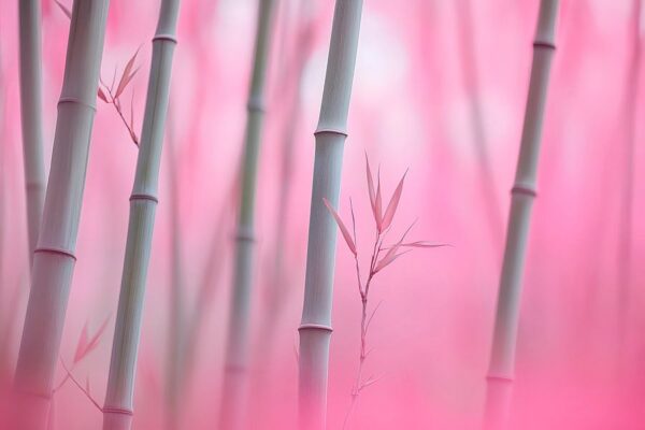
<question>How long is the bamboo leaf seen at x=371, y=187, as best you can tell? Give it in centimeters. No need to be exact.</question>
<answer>Approx. 10 cm.</answer>
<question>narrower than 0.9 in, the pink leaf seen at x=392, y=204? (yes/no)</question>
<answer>Yes.</answer>
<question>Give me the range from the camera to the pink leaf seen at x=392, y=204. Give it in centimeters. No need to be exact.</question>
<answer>Approx. 230 cm.</answer>
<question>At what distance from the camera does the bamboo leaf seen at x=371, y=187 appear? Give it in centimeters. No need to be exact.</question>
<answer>Approx. 230 cm.</answer>
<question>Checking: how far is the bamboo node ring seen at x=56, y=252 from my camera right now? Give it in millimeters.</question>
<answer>Approx. 2196 mm.</answer>
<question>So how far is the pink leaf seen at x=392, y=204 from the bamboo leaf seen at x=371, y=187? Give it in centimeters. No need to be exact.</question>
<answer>Approx. 4 cm.</answer>
